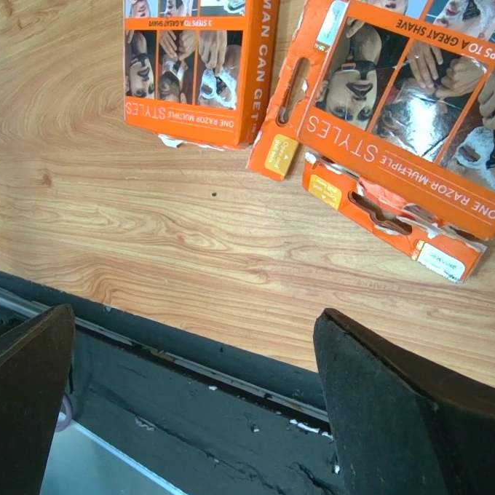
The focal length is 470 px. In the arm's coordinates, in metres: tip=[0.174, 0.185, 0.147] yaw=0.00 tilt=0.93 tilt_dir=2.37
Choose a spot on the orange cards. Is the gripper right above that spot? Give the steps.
Orange cards: pixel (444, 109)
Going straight down, the gripper lands at: (375, 237)
Offset right in the picture ≈ 0.034 m
Offset up in the picture ≈ 0.062 m
Picture right, in the arm's axes = (cos(yaw), sin(yaw)) = (cos(0.00), sin(0.00)) = (1.000, 0.000)
Picture up, in the arm's axes = (-sin(yaw), cos(yaw)) = (0.000, 1.000)
Move = offset right * picture right + offset up * picture up = 0.034 * (1.000, 0.000) + 0.062 * (0.000, 1.000) = (0.034, 0.062) m
Goal = tip + move = (0.174, 0.185) + (0.034, 0.062) = (0.208, 0.247) m
Distance to move = sqrt(0.034^2 + 0.062^2) = 0.071 m
Lined up (within 0.02 m)? 0.071 >= 0.02, so no
